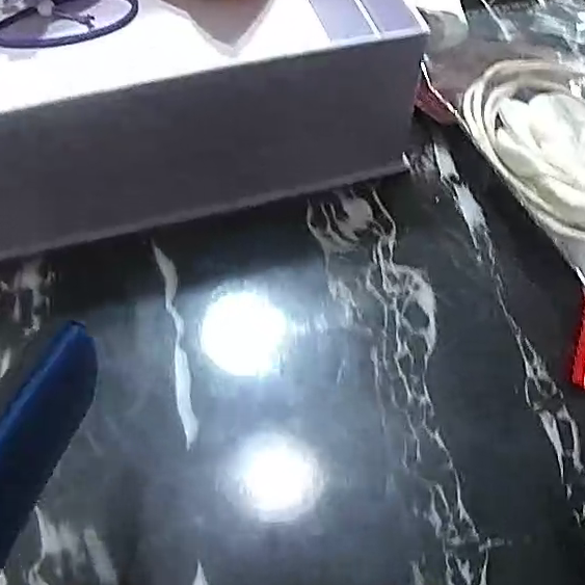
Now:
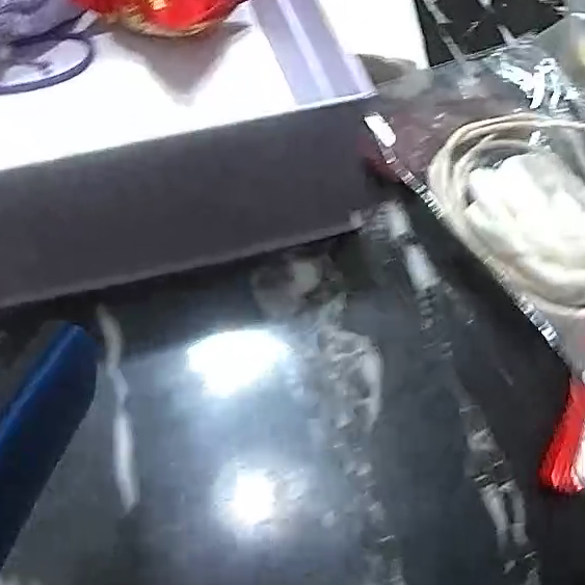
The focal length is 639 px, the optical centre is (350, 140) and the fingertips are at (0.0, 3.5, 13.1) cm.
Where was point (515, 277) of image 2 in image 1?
[535, 198]
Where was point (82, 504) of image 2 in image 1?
[139, 443]
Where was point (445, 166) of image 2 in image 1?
[478, 94]
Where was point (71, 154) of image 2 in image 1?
[122, 88]
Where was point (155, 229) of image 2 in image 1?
[213, 163]
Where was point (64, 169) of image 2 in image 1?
[116, 105]
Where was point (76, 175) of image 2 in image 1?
[128, 111]
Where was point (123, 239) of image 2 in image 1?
[180, 173]
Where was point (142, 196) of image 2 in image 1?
[195, 135]
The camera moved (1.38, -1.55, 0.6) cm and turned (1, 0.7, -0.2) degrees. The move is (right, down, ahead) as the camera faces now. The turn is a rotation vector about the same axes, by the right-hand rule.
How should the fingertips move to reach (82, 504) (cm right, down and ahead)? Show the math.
Match in image 1: (139, 443)
Lens distortion: too large to triangulate
Depth: about 13.8 cm
Right of the camera: about -7.1 cm
Down from the camera: about 9.6 cm
Offset = (right, down, depth) - fingertips = (-7.1, 9.6, 13.8) - (0.0, 3.5, 13.1) = (-7.1, 6.1, 0.7) cm
Between the fingers? no
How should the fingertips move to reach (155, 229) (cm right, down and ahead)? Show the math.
Match in image 1: (213, 163)
Lens distortion: small
Without the rotation = (213, 163) rotated by (-1, -0.7, 0.2) degrees = (205, 174)
Shift in y = 174 - 229 = -55 px
Pixels from centre = 174 - 140 = 34 px
Depth = (focal length * move down - pixels from centre * move ahead) / shift = (639 * (-1.55) - 34 * 0.6) / (-55) = (-990.45 - 20.4) / (-55) = -1010.85 / (-55) = 18.4 cm
Right of the camera: about -5.8 cm
Down from the camera: about 2.6 cm
Offset = (right, down, depth) - fingertips = (-5.8, 2.6, 18.4) - (0.0, 3.5, 13.1) = (-5.8, -0.9, 5.3) cm
Between the fingers? no
